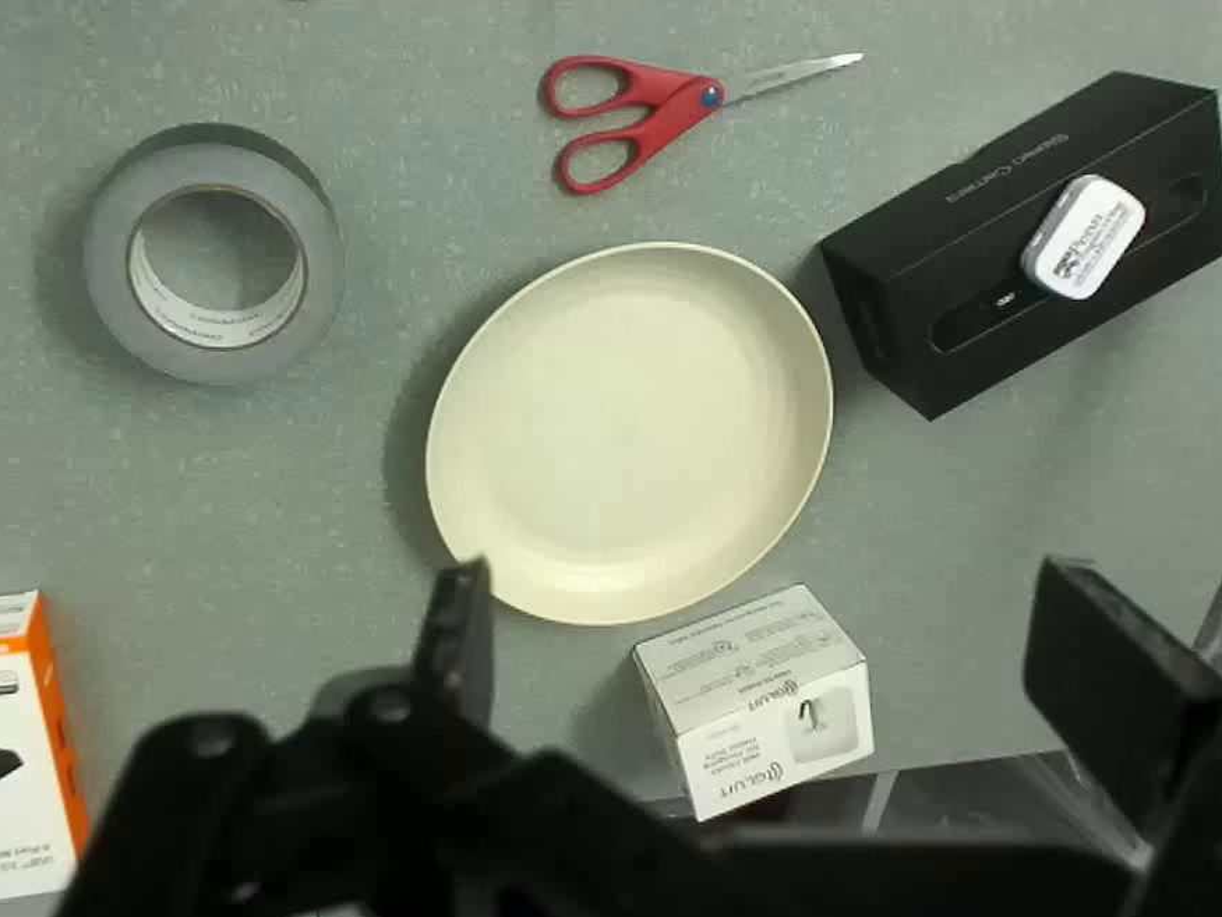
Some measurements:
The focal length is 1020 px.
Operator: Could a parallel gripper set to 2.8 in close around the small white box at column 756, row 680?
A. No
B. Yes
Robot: A
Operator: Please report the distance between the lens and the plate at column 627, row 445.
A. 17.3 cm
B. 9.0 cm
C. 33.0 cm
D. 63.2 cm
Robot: D
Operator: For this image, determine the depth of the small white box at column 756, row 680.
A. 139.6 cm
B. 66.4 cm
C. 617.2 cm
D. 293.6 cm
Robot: B
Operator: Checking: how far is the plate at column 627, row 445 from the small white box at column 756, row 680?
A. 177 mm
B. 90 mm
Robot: A
